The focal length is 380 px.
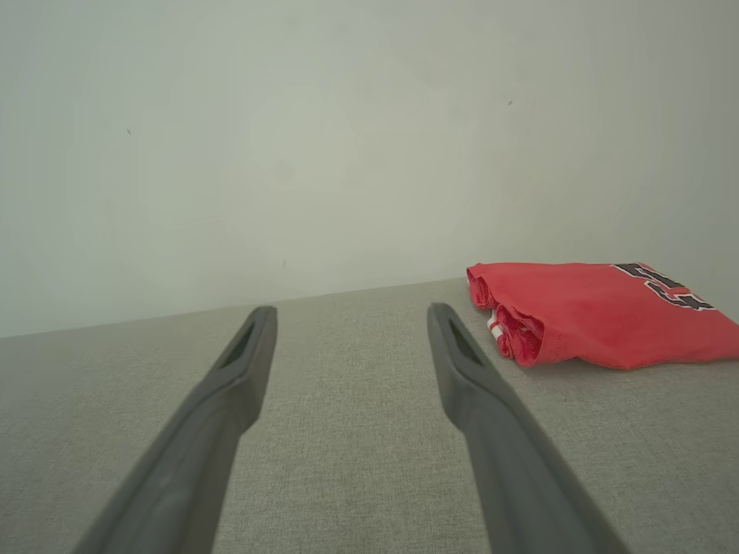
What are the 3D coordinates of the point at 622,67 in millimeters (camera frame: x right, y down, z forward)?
(359, -297, 546)

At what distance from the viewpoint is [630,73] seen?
1.799ft

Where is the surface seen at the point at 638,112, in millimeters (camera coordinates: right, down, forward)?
(397, -242, 565)

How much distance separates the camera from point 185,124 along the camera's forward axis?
1.896 feet

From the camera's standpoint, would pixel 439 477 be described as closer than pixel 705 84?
Yes

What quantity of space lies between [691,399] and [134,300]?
0.781 metres

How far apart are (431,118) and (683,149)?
39.1 centimetres

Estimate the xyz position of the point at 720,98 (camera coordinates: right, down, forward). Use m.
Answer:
(0.518, -0.264, 0.555)

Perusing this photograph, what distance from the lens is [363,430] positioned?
0.849 feet

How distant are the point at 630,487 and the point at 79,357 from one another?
0.521 m

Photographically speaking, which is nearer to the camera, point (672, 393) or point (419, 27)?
point (672, 393)

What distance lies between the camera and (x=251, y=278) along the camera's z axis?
66.1 centimetres

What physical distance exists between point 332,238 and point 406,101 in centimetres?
23.2

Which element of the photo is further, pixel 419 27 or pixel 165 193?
pixel 165 193

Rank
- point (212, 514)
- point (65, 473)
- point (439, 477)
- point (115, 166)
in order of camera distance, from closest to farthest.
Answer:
point (212, 514)
point (439, 477)
point (65, 473)
point (115, 166)

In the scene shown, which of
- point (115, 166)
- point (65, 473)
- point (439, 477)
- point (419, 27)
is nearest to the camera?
point (439, 477)

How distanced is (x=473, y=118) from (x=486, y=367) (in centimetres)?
56.3

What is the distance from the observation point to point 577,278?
0.374m

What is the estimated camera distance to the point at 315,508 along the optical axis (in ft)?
0.693

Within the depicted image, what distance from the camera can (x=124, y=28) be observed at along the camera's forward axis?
0.536 m

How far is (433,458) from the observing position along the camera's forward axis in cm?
23.1

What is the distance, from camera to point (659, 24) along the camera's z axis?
52.8cm

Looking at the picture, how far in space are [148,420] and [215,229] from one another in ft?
1.303
